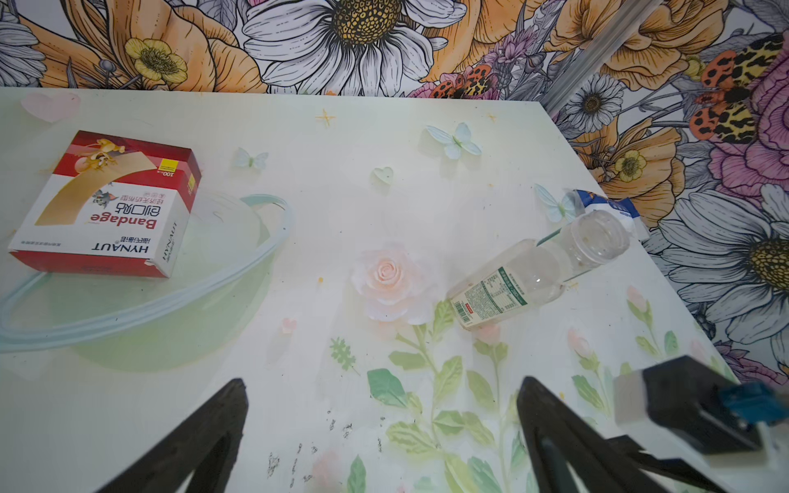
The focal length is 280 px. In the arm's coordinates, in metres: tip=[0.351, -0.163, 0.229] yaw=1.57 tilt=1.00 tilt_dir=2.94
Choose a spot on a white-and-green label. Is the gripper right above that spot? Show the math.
White-and-green label: at (492, 298)
Where the gripper would land: (322, 397)
Gap right in the image ≈ 0.165 m
Gap up in the image ≈ 0.090 m
Image right, in the arm's axes = (cos(yaw), sin(yaw)) = (cos(1.57), sin(1.57)) = (0.001, 1.000)
Image up, in the arm's axes = (-sin(yaw), cos(yaw)) = (-1.000, 0.001)
Move = gap right * image right + gap up * image up = 0.165 * (0.001, 1.000) + 0.090 * (-1.000, 0.001) = (-0.090, 0.165) m
Goal = tip + move = (0.351, -0.163) + (-0.090, 0.165) = (0.261, 0.002) m
Distance to move = sqrt((-0.090)^2 + 0.165^2) = 0.188 m
Lined up (within 0.02 m)? 0.188 >= 0.02, so no
